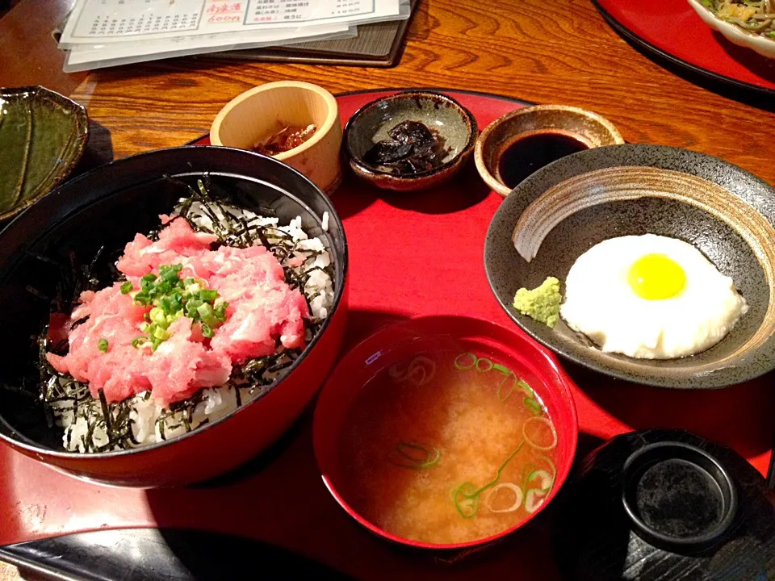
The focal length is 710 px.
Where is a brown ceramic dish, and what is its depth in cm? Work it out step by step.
Position in the image: (534, 129)
Opposite edges: (474, 158), (609, 121)
Span in the image = √((609 - 474)² + (158 - 121)²) = 140 px
True span ≈ 8.3 cm
Depth = focal length · true span / span in the image = 710 · 8.3 / 140 = 42.1 cm
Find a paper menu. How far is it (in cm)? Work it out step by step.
Position in the image: (194, 46)
Opposite edges: (65, 60), (356, 29)
Span in the image = √((356 - 65)² + (60 - 29)²) = 293 px
True span ≈ 23.0 cm
Depth = focal length · true span / span in the image = 710 · 23.0 / 293 = 55.7 cm
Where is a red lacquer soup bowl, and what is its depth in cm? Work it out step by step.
Position in the image: (473, 361)
Opposite edges: (313, 427), (567, 378)
Span in the image = √((567 - 313)² + (427 - 378)²) = 259 px
True span ≈ 11.5 cm
Depth = focal length · true span / span in the image = 710 · 11.5 / 259 = 31.5 cm
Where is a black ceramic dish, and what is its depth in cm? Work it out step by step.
Position in the image: (410, 110)
Opposite edges: (344, 145), (478, 129)
Span in the image = √((478 - 344)² + (145 - 129)²) = 135 px
True span ≈ 8.3 cm
Depth = focal length · true span / span in the image = 710 · 8.3 / 135 = 43.7 cm
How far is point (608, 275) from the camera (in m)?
0.356
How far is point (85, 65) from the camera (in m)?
0.564
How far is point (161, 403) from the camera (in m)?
0.294
